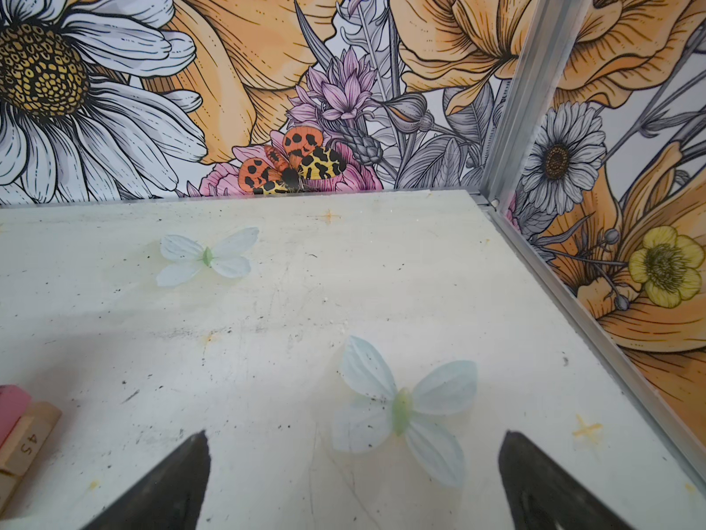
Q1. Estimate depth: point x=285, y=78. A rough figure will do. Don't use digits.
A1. thirty-six centimetres

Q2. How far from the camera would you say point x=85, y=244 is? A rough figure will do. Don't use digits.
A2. thirty-three centimetres

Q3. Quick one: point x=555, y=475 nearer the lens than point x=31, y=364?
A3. yep

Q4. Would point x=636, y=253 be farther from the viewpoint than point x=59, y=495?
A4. yep

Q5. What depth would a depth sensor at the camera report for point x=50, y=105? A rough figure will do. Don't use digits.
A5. thirty-five centimetres

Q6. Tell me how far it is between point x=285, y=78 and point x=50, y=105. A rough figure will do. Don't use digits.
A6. twenty-seven centimetres

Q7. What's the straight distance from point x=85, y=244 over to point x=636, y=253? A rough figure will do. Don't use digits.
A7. fifty-six centimetres

